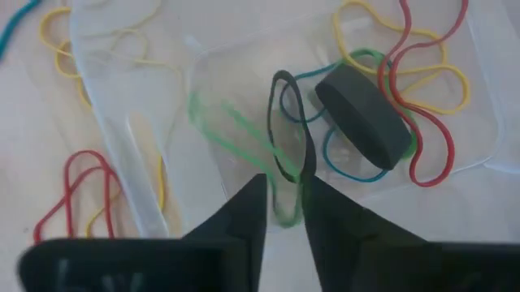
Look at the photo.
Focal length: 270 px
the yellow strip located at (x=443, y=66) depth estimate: 15.2cm
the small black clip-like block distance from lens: 13.2cm
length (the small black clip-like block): 5.7cm
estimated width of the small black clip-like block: 2.7cm
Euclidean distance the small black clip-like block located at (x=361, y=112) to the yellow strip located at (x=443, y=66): 6.6cm
